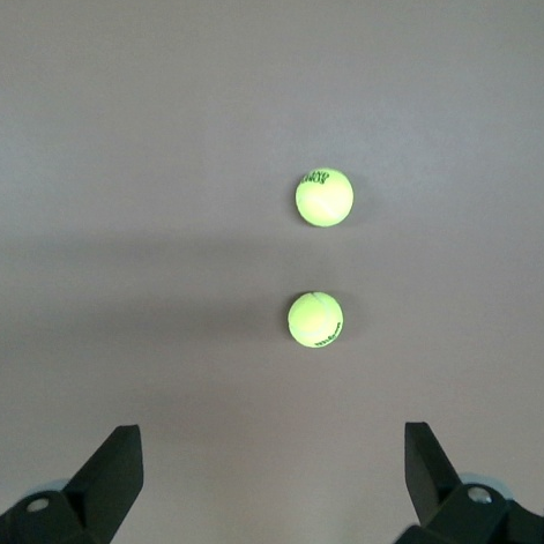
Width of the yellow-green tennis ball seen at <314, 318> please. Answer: 66 millimeters, roughly.
